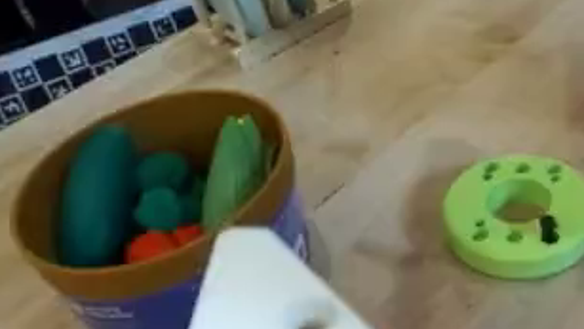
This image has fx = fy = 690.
The camera is separated from the surface at [115, 200] by 384 mm.
From the lens, the surface at [246, 149] is about 361 mm away.
Out of the surface at [21, 160] and the surface at [107, 18], the one further from the camera is the surface at [107, 18].
The estimated distance from the surface at [449, 170] to the surface at [107, 18] is 1503 mm.
A straight line from the surface at [21, 160] to the surface at [455, 143] would be 351 mm long.
From the lens, the surface at [120, 42] is about 1663 mm away.
